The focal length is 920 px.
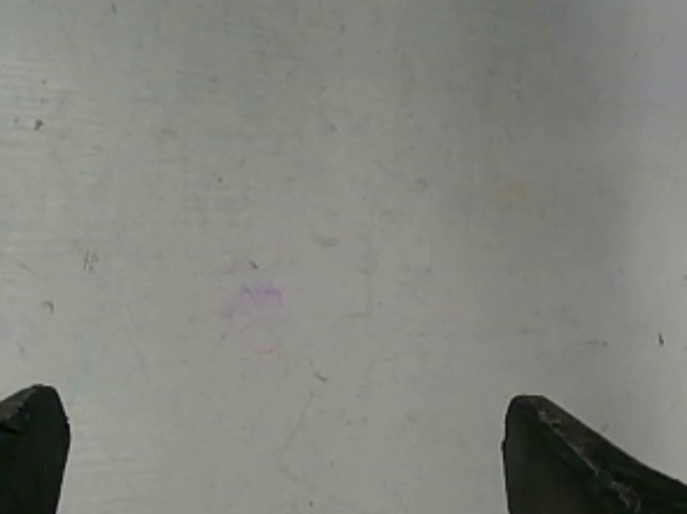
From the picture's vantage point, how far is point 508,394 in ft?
1.47

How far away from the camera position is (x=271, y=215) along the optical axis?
0.34 metres

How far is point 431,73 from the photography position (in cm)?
39.7

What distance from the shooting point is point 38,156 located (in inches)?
10.91

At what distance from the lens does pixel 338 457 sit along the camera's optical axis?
14.64 inches

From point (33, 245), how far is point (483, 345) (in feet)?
0.75

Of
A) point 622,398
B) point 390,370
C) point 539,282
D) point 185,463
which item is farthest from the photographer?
point 622,398

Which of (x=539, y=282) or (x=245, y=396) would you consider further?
(x=539, y=282)

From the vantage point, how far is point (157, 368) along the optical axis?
31.0 centimetres

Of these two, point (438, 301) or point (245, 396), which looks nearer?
point (245, 396)

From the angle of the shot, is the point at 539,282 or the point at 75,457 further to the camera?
the point at 539,282

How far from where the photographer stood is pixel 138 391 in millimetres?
305

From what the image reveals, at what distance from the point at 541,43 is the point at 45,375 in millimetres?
289

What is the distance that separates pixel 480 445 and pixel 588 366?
95 mm

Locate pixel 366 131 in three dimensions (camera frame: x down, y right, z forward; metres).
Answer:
(-0.050, 0.009, 0.372)

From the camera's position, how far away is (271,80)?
33.7 cm

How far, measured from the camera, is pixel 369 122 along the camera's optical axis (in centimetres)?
37.3

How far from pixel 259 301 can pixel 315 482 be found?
81 millimetres

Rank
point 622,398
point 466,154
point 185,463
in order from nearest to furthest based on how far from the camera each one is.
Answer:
point 185,463 → point 466,154 → point 622,398

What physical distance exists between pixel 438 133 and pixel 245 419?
15.2 centimetres

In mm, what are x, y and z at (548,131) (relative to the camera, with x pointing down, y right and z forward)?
(-61, 101, 458)

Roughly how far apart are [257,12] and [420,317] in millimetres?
148

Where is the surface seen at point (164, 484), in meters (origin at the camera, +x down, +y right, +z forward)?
(0.080, -0.063, 0.314)
